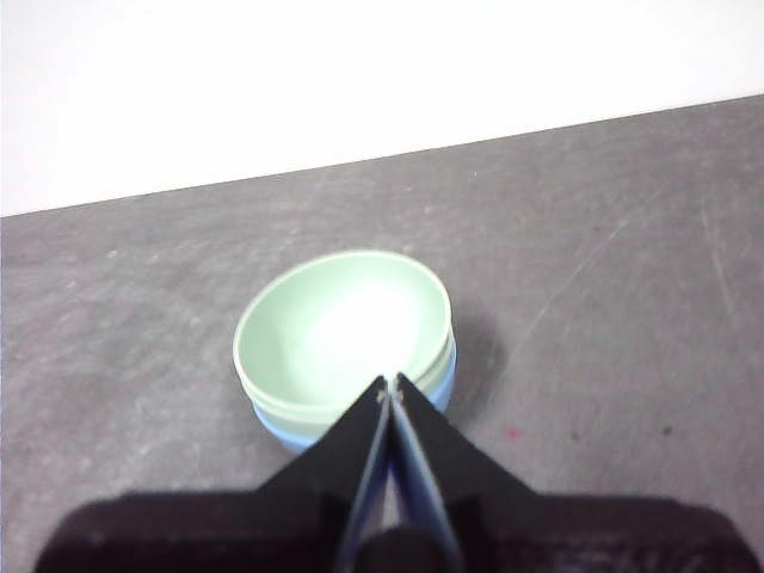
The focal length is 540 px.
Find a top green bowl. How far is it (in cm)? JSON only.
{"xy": [344, 330], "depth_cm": 40.0}
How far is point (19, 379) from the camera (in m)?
0.514
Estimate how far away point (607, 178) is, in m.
0.591
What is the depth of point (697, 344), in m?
0.372
